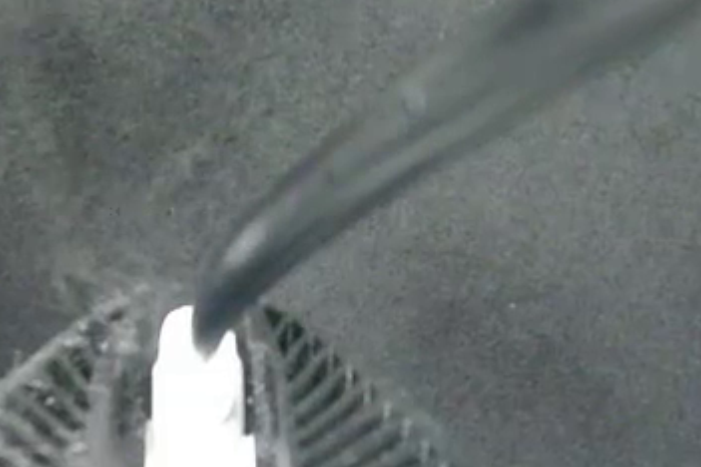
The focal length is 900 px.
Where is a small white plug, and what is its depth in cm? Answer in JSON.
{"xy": [196, 426], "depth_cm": 11.7}
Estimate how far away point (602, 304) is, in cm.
22.7
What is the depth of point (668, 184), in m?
0.231
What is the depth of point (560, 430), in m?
0.223
